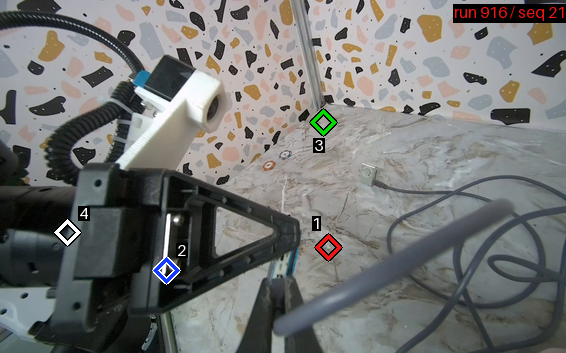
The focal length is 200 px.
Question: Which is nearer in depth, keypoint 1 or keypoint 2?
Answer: keypoint 2

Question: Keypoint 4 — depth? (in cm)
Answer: 10.1

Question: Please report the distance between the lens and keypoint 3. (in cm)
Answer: 67.4

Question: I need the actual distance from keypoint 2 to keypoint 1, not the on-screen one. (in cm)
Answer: 29.9

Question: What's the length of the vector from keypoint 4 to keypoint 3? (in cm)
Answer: 65.8

